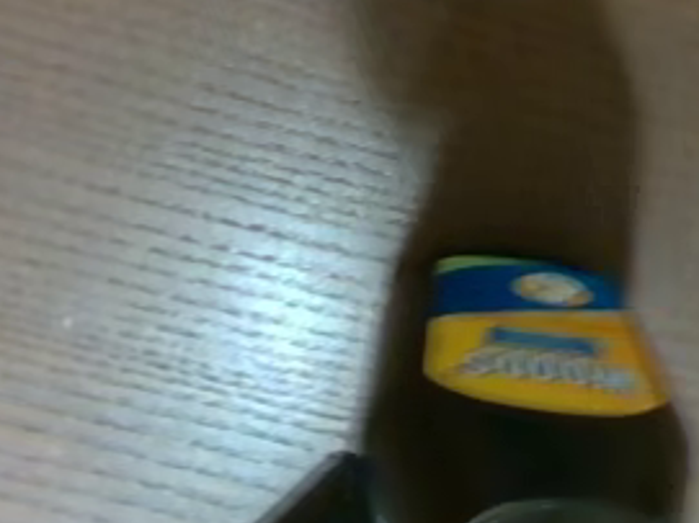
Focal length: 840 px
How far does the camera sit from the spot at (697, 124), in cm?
16 centimeters
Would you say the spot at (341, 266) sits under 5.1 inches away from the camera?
no
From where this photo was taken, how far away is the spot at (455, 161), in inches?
7 inches
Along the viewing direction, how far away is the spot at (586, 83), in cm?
16 centimeters
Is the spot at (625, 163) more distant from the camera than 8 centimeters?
yes
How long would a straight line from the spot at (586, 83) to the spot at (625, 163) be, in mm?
19 millimeters
